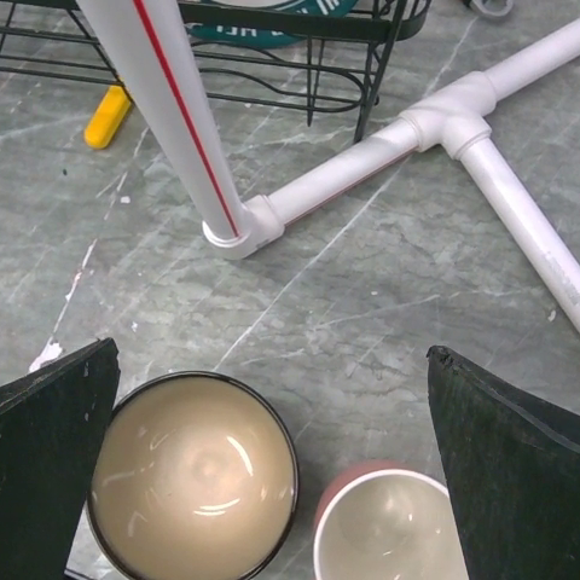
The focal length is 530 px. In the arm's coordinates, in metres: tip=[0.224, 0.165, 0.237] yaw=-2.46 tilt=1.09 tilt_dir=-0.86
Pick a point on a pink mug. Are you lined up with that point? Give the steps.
Pink mug: at (383, 516)
Spot straight below the gripper: (299, 385)
Error right in the image ≈ 0.056 m
Error up in the image ≈ -0.087 m
Image right, in the arm's axes = (cos(yaw), sin(yaw)) = (cos(-2.46), sin(-2.46)) = (-0.777, -0.630)
Image up, in the arm's axes = (-sin(yaw), cos(yaw)) = (0.630, -0.777)
Move = error right × image right + error up × image up = 0.056 × (-0.777, -0.630) + (-0.087) × (0.630, -0.777) = (-0.098, 0.032) m
New position = tip + move = (0.224, 0.165) + (-0.098, 0.032) = (0.126, 0.197) m
Distance to move = √((-0.098)² + 0.032²) = 0.103 m
Lined up (within 0.02 m)? 0.103 ≥ 0.02, so no
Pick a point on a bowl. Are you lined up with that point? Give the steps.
Bowl: at (191, 502)
Spot straight below the gripper: (299, 385)
Error right in the image ≈ -0.072 m
Error up in the image ≈ -0.077 m
Image right, in the arm's axes = (cos(yaw), sin(yaw)) = (cos(-2.46), sin(-2.46)) = (-0.777, -0.630)
Image up, in the arm's axes = (-sin(yaw), cos(yaw)) = (0.630, -0.777)
Move = error right × image right + error up × image up = -0.072 × (-0.777, -0.630) + (-0.077) × (0.630, -0.777) = (0.007, 0.105) m
New position = tip + move = (0.224, 0.165) + (0.007, 0.105) = (0.231, 0.270) m
Distance to move = √(0.007² + 0.105²) = 0.105 m
Lined up (within 0.02 m)? 0.105 ≥ 0.02, so no
